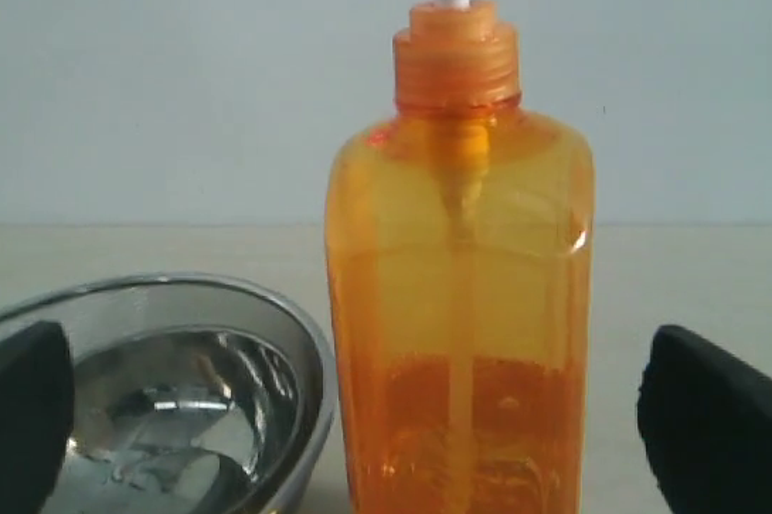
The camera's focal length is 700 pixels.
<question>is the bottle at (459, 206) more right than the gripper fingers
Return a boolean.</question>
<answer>true</answer>
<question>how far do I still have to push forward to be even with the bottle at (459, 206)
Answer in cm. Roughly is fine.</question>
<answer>7 cm</answer>
